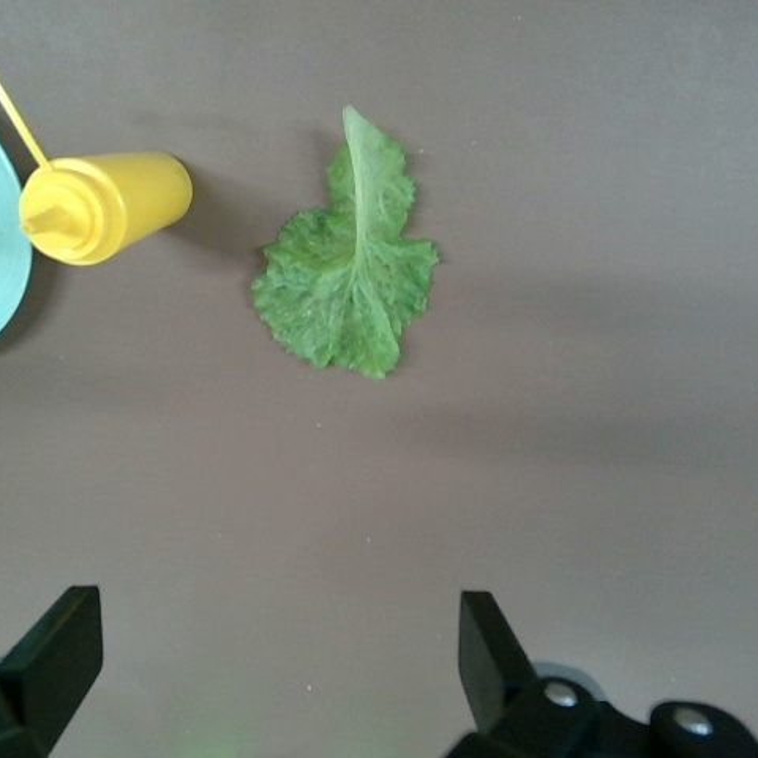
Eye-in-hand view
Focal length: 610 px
Prompt: If the camera may only move in a straight line, which of the yellow squeeze bottle @ column 89, row 206 or the green lettuce leaf is the longer trip to bump? Format: JSON
Response: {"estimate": "the green lettuce leaf"}

Prompt: If the aim is to nudge the yellow squeeze bottle @ column 89, row 206 so it ends up nearer the green lettuce leaf, should the gripper contact the yellow squeeze bottle @ column 89, row 206 on its left or right side from the camera's perspective? Format: JSON
Response: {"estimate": "left"}

Prompt: Is `depth(the yellow squeeze bottle @ column 89, row 206) - depth(the green lettuce leaf)` positive or negative? Format: JSON
Response: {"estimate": "negative"}

Prompt: Suppose the yellow squeeze bottle @ column 89, row 206 and the green lettuce leaf switched positions. On which side of the green lettuce leaf would the yellow squeeze bottle @ column 89, row 206 then be, left or right? Format: JSON
Response: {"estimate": "right"}

